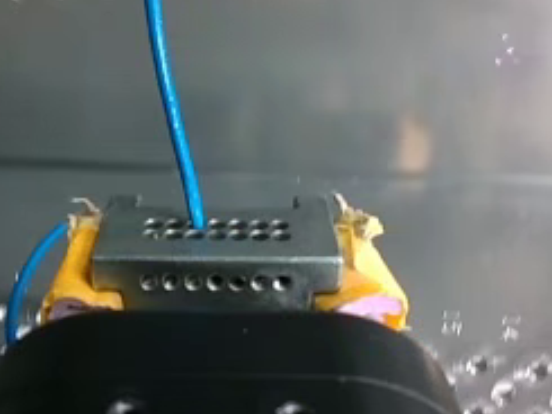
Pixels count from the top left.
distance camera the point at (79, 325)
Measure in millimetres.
Close to 83 millimetres.
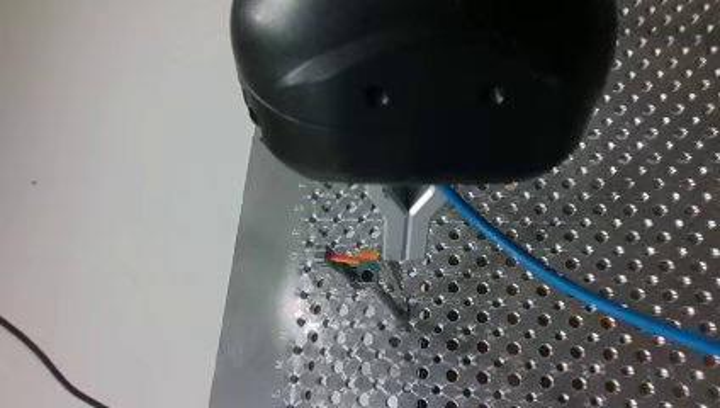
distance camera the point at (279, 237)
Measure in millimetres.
Close to 408 millimetres.
